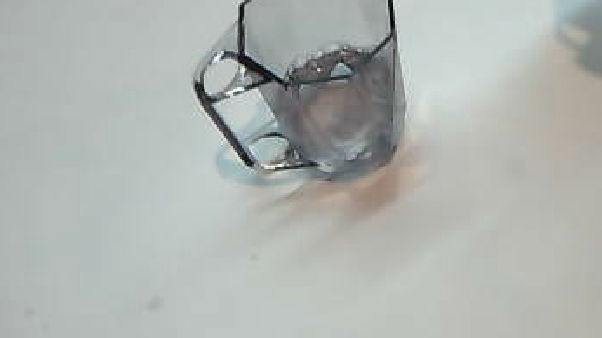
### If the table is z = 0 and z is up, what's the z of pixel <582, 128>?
about 0 millimetres

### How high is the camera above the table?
about 390 millimetres

